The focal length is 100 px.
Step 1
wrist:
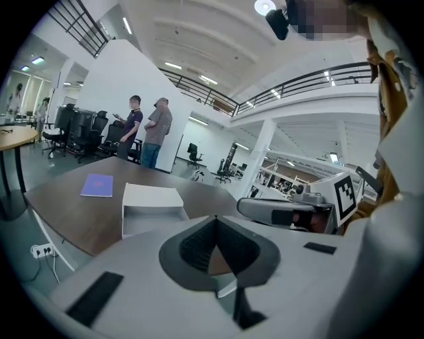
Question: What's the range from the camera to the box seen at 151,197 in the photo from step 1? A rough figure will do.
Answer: About 0.4 metres from the camera.

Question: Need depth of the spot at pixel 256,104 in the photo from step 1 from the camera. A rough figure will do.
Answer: The depth is 3.6 metres.

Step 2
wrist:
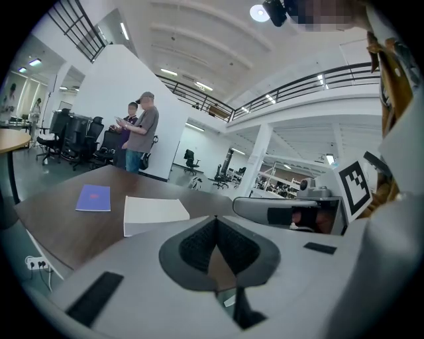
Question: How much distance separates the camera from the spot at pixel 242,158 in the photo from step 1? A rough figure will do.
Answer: Roughly 6.7 metres.

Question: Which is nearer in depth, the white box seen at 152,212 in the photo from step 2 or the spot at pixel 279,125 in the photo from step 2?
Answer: It's the white box seen at 152,212 in the photo from step 2.

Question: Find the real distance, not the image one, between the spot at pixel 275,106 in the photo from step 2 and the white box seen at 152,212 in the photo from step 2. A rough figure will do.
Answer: 2.9 metres or so.

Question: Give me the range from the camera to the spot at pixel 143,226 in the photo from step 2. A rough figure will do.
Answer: Depth: 0.3 metres.

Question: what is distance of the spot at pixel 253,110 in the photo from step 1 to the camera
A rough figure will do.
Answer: 2.8 metres, roughly.

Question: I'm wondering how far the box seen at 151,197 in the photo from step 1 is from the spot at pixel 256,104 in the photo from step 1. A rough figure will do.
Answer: Roughly 4.7 metres.

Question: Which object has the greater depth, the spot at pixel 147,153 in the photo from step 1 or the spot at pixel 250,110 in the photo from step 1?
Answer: The spot at pixel 250,110 in the photo from step 1 is deeper.

